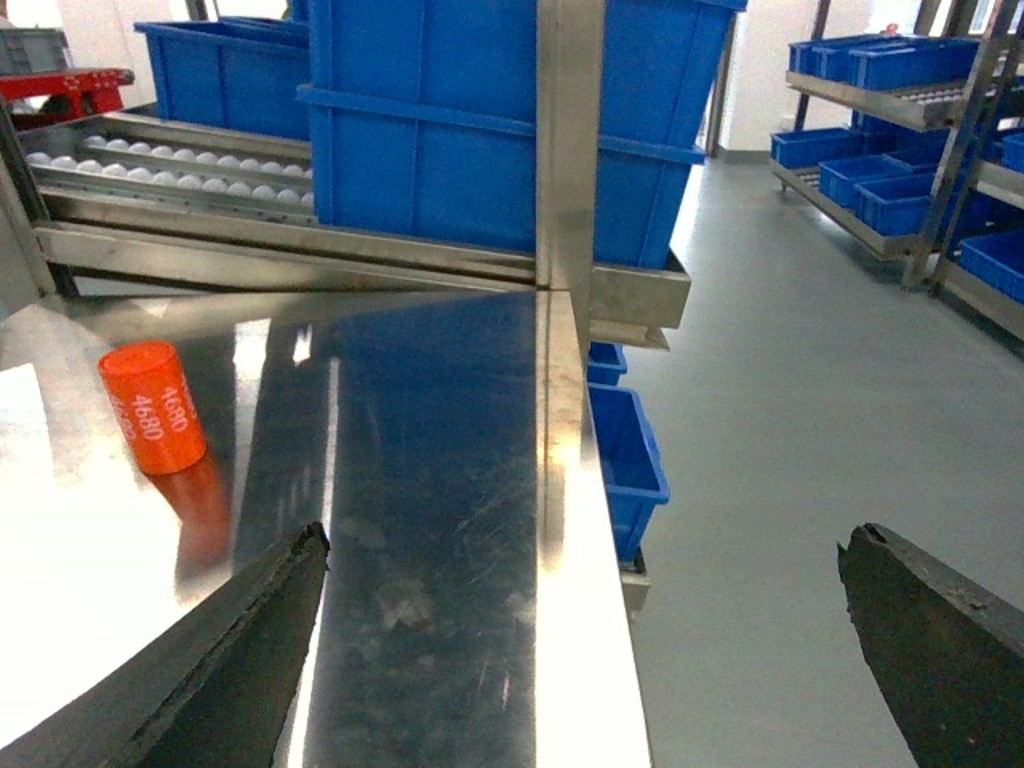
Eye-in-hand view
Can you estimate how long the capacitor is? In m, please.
0.096
